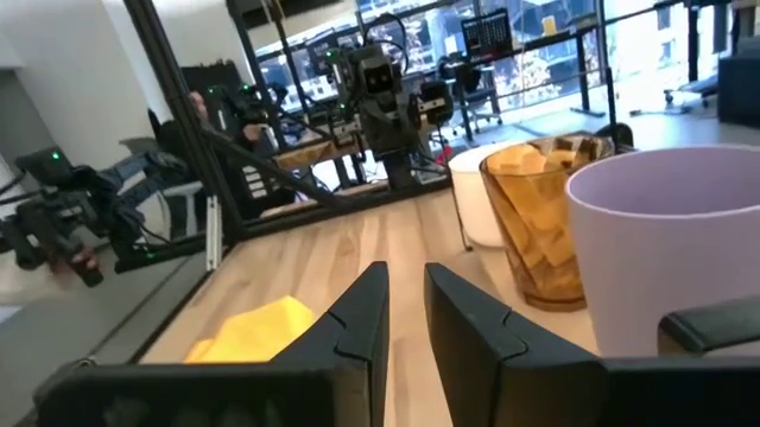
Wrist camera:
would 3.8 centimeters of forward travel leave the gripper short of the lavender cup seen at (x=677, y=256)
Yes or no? no
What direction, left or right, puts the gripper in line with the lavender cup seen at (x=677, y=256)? right
